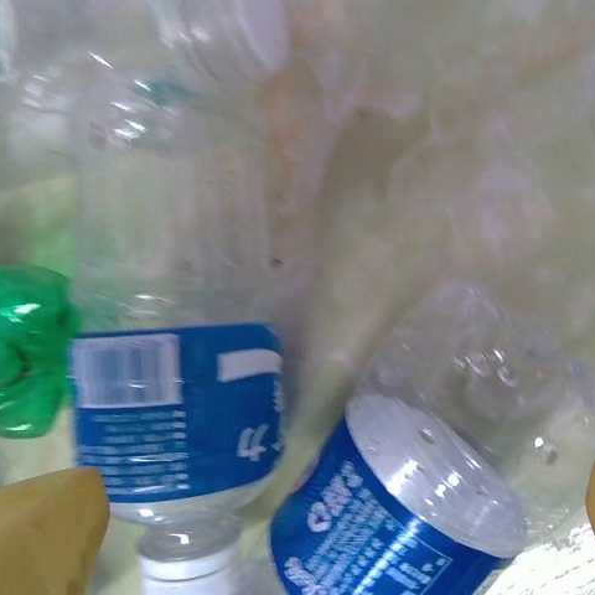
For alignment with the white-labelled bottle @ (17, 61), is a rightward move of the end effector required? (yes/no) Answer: No
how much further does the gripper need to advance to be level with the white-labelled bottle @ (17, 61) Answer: 9.8 centimetres
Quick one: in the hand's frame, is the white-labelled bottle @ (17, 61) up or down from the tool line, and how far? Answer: Up: 7.7 centimetres
